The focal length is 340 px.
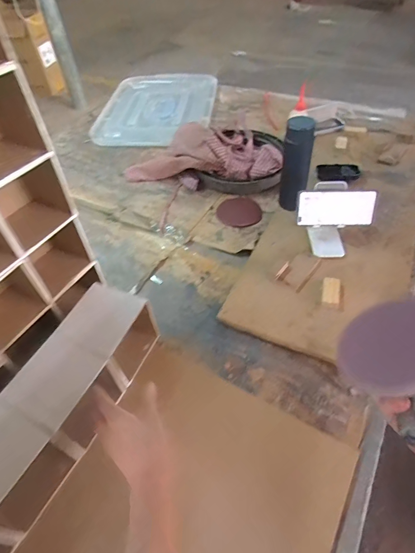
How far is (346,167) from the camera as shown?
0.931 m

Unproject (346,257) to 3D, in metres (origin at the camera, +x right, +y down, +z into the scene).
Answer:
(0.305, -0.042, 0.751)

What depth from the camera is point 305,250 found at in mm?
761

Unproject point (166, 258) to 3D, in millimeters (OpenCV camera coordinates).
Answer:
(-95, -43, 794)

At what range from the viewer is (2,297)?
0.584 m

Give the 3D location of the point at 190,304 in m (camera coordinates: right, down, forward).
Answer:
(-0.035, 0.059, 0.711)

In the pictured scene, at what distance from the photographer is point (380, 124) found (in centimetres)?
115.4

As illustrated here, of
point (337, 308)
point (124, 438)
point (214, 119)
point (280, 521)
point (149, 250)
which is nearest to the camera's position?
point (124, 438)

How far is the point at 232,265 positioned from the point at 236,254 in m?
0.036

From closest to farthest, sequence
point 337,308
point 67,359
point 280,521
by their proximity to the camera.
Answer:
1. point 67,359
2. point 280,521
3. point 337,308

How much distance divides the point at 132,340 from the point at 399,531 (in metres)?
0.956

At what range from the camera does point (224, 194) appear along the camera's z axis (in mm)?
941

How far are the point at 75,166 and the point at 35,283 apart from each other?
2.105 ft

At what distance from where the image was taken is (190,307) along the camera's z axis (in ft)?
2.312

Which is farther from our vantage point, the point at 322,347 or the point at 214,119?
the point at 214,119

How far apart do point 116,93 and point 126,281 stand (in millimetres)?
1045

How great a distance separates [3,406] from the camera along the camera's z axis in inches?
18.06

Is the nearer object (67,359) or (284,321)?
(67,359)

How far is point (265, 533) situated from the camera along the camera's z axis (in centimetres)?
55.0

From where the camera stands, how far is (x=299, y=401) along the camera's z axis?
0.556 metres

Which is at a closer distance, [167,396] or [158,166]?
[167,396]

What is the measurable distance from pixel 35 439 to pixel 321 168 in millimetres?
901

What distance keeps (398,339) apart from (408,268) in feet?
1.107
